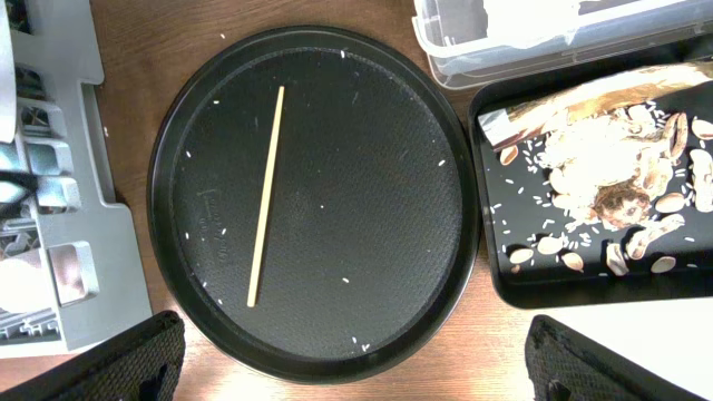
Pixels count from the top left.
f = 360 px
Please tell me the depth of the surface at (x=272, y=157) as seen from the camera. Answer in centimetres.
Approximately 38.6 cm.
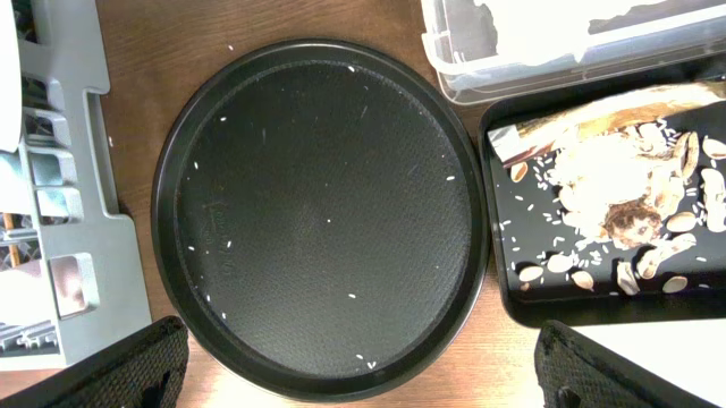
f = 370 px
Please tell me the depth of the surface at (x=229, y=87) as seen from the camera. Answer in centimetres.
Approximately 39.5 cm.
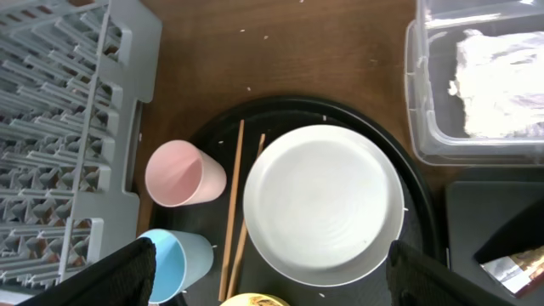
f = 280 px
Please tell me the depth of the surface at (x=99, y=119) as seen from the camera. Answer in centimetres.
Approximately 38.2 cm.
